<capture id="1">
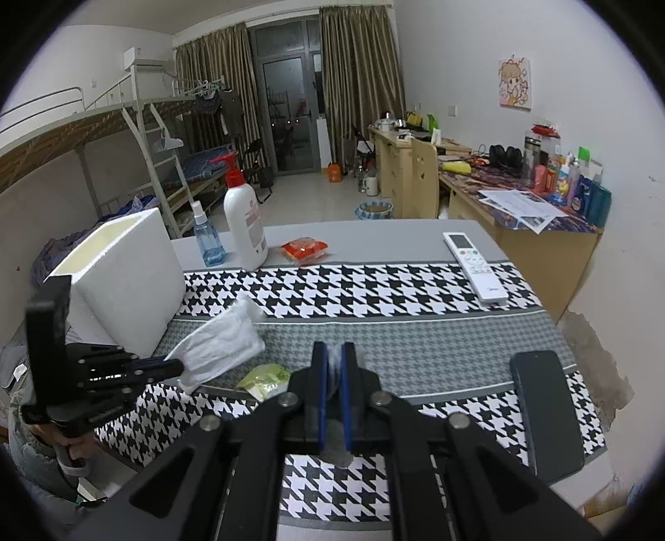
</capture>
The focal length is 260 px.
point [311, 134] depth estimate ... 341.5 cm
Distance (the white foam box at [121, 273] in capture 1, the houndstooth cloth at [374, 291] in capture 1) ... 35.1 cm
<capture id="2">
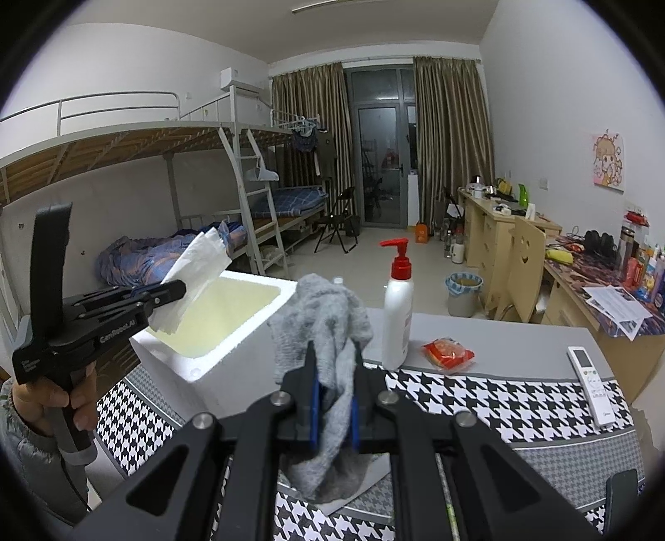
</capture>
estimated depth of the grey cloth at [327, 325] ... 12.1 cm
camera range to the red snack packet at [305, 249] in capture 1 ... 42.1 cm
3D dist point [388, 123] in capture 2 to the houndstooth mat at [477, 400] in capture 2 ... 397.9 cm
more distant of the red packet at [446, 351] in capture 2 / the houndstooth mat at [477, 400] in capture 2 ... the red packet
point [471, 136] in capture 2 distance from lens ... 276.2 cm
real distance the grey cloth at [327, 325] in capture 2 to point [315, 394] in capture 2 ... 4.3 cm
